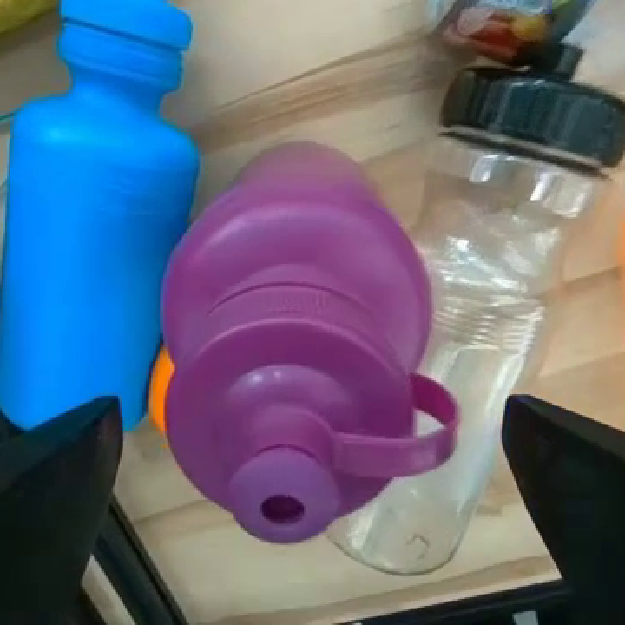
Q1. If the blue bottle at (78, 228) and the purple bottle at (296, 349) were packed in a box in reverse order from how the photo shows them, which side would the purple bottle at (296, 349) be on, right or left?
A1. left

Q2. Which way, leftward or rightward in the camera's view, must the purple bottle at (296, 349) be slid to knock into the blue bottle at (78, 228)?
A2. leftward

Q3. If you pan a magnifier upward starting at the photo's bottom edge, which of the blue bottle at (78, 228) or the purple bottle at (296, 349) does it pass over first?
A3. the purple bottle

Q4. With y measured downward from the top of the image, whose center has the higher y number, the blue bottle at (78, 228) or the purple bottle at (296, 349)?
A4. the purple bottle

